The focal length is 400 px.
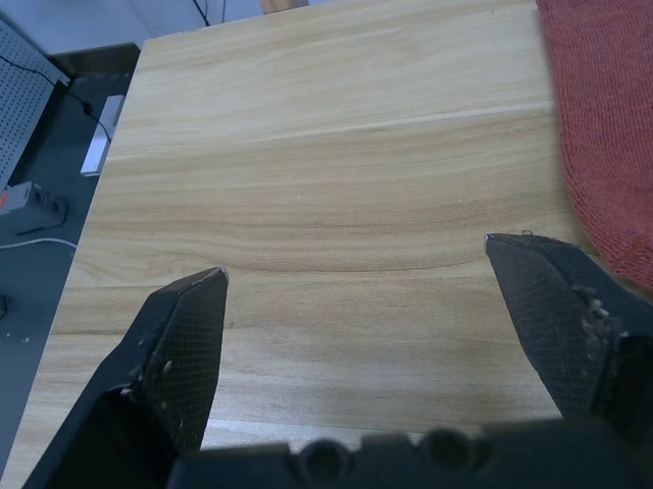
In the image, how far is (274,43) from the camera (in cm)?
24.8

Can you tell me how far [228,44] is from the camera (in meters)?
0.259

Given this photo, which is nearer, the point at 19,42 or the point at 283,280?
the point at 283,280

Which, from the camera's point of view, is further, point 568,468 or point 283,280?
point 283,280

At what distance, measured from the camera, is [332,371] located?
153 mm

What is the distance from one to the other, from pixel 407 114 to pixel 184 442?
17.5cm

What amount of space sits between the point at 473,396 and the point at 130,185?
0.201 meters

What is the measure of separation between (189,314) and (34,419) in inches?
6.22

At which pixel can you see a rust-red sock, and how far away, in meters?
[602,132], 0.167 meters

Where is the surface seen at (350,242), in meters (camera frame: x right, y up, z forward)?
(0.010, 0.000, 0.175)

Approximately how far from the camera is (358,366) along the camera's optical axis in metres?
0.151

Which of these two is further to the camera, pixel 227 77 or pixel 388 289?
pixel 227 77

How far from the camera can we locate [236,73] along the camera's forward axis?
24.3 centimetres

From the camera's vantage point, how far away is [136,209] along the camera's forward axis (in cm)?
21.6

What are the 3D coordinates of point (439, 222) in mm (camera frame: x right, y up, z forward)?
(47, 8, 169)

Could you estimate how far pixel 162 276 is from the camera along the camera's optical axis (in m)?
0.192

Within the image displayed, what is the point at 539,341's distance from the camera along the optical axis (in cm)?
8.1

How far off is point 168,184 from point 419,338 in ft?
0.501
